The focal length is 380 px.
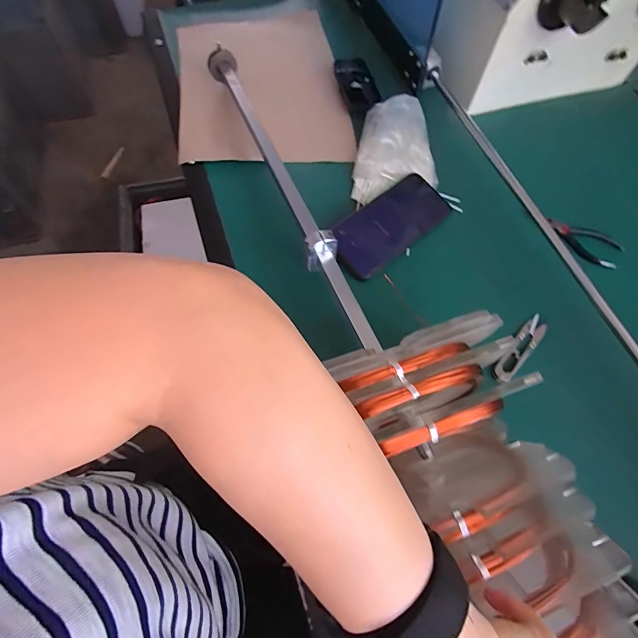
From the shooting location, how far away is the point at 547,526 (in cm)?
27.7

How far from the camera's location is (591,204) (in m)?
0.818

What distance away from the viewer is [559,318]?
1.900 feet

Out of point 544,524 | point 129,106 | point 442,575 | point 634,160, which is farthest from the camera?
point 129,106

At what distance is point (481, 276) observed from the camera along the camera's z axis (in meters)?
0.668

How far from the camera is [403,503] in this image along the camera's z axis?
16.4cm

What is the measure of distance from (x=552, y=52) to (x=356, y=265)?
442mm

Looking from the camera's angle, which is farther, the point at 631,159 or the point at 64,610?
the point at 631,159

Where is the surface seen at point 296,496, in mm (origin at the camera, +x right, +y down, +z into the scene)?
(-9, 68, 146)

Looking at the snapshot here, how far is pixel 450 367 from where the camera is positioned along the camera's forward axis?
0.986ft

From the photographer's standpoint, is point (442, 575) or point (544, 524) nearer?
point (442, 575)

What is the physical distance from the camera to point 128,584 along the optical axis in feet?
0.669

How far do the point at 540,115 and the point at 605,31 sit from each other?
0.315 m

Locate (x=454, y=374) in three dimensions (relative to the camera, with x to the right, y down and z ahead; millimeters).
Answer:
(107, 44, 301)

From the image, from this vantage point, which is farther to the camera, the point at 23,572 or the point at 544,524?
the point at 544,524

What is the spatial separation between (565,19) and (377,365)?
1.760 feet

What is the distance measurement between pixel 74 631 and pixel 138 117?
6.535ft

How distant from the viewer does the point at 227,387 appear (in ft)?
0.470

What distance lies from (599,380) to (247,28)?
31.78 inches

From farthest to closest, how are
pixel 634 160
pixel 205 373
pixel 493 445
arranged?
pixel 634 160 > pixel 493 445 > pixel 205 373

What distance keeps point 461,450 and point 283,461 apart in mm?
251

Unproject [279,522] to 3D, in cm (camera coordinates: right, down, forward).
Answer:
(-1.5, 8.0, 14.8)

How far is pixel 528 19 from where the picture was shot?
1.653 feet
